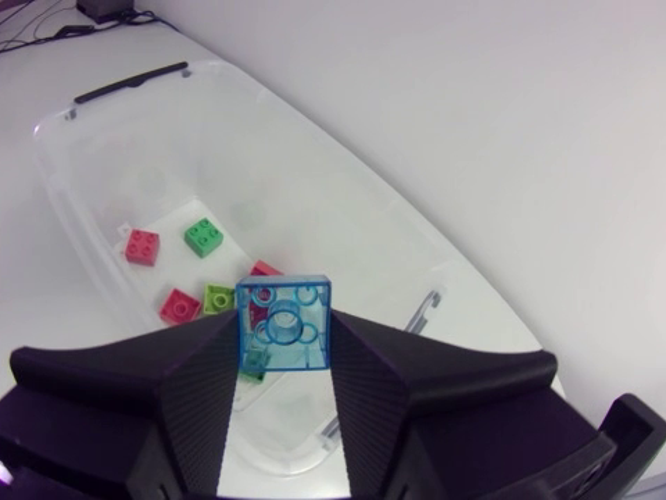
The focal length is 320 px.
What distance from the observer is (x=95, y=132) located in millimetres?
184

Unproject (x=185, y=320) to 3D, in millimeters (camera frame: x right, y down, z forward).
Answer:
(-137, 68, 269)

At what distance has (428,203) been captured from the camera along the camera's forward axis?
514 millimetres

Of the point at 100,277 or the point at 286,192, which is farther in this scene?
the point at 286,192

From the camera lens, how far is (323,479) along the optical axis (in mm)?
260

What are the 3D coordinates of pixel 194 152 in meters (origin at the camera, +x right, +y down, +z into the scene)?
(-0.145, -0.105, 0.302)

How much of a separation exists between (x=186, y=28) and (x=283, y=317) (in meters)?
0.78

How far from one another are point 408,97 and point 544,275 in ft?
1.19

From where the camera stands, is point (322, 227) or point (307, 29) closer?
point (322, 227)

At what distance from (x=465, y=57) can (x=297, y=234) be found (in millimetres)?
327

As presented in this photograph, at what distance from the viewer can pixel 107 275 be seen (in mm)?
123

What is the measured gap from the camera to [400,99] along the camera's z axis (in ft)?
1.43

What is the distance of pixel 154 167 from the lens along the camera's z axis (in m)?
0.27

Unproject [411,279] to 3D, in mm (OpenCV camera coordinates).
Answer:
(61, 23, 241)

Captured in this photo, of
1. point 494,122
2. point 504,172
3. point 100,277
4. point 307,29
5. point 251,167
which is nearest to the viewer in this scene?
point 100,277

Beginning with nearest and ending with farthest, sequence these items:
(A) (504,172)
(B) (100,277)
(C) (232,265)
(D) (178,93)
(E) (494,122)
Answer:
(B) (100,277)
(D) (178,93)
(C) (232,265)
(E) (494,122)
(A) (504,172)

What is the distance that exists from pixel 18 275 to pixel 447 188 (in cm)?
60.4

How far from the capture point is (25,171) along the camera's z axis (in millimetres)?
268

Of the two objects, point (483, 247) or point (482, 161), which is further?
point (483, 247)

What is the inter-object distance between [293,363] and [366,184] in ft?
0.52

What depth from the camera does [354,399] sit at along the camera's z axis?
0.07 meters

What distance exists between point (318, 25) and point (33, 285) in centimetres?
54.6

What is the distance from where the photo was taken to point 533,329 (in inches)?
19.91
